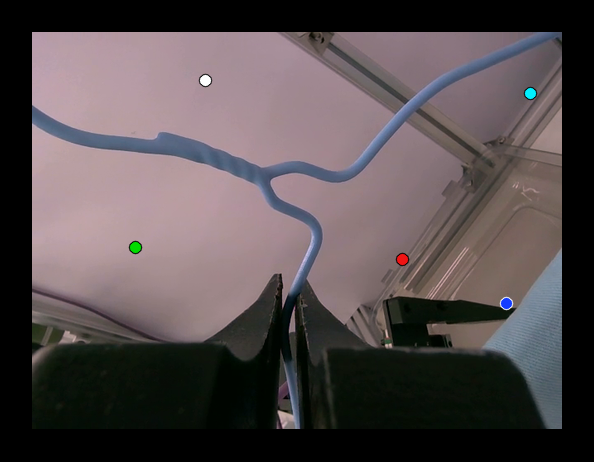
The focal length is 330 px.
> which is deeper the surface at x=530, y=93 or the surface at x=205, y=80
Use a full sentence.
Of the surface at x=530, y=93 and the surface at x=205, y=80, the one farther from the camera is the surface at x=530, y=93.
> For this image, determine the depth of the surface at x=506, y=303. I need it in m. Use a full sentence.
The surface at x=506, y=303 has a depth from the camera of 0.535 m.
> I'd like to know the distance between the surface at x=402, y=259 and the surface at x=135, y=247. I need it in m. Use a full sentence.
The vector from the surface at x=402, y=259 to the surface at x=135, y=247 has a length of 0.601 m.
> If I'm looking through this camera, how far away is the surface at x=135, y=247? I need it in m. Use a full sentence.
In this image, the depth of the surface at x=135, y=247 is roughly 0.666 m.
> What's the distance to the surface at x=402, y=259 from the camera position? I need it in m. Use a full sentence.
Seen from the camera, the surface at x=402, y=259 lies at a depth of 0.782 m.
